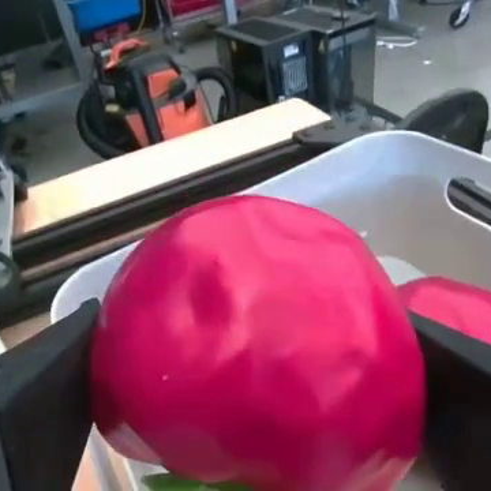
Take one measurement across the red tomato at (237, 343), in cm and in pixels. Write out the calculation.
Real size ≈ 6.1 cm
Edges: (93, 343), (418, 343)
Apparent size = 418 − 93 = 325 px
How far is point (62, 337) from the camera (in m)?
0.083
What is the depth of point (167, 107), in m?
1.720
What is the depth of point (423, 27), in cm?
299.3
